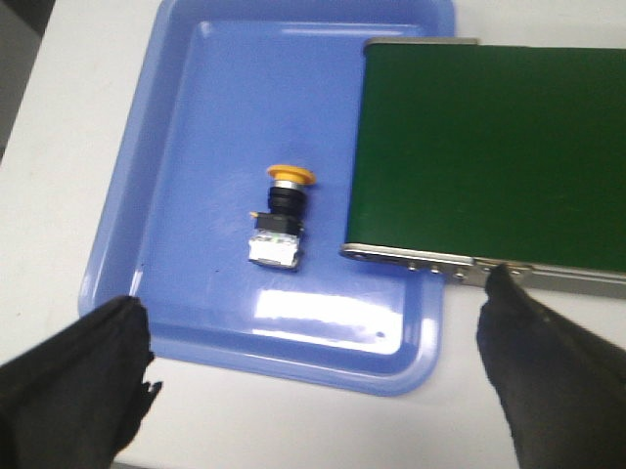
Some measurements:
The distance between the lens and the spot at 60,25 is 19.5 inches.
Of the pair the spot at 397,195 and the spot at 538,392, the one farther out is the spot at 397,195.
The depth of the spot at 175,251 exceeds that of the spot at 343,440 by 2.4 inches.
